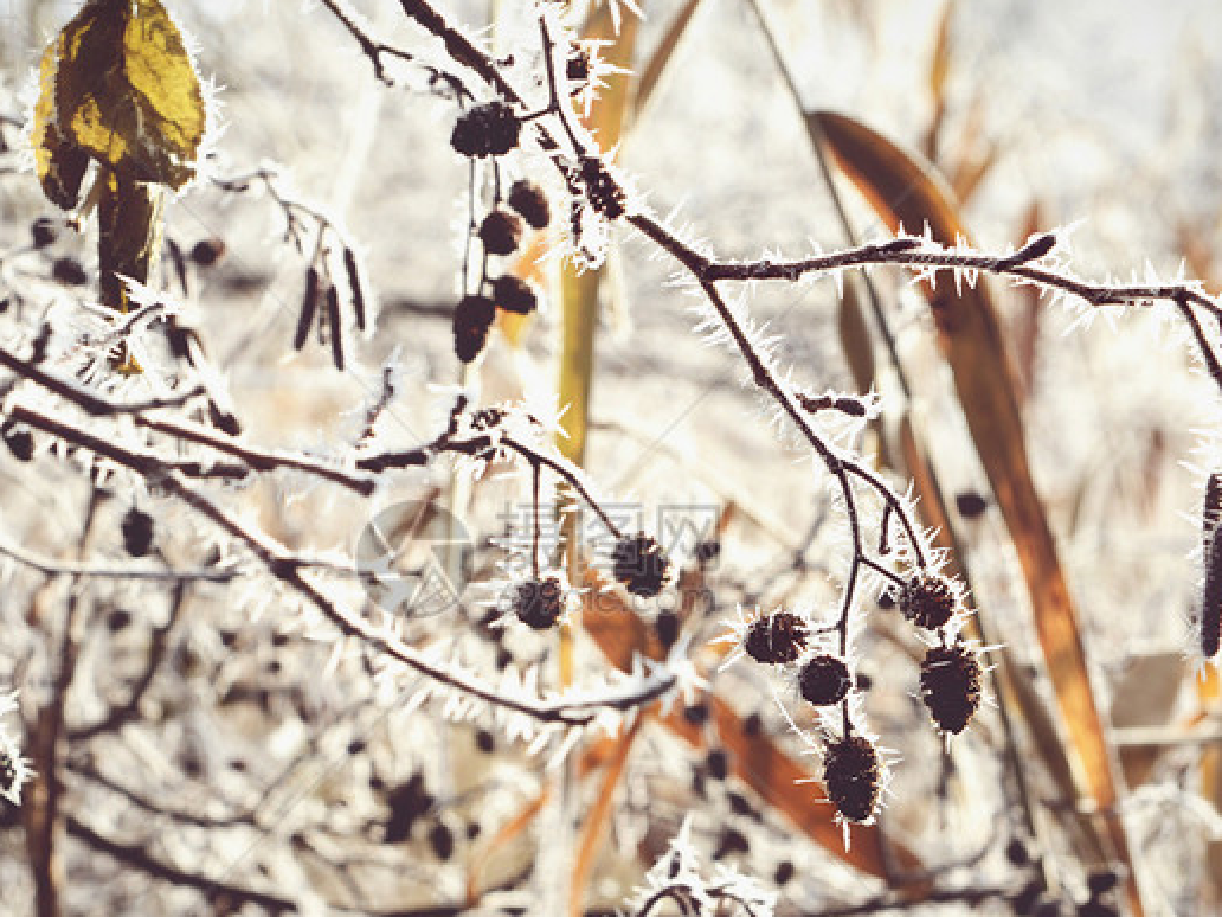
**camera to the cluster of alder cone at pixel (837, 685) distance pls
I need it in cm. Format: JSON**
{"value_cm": 24.0}

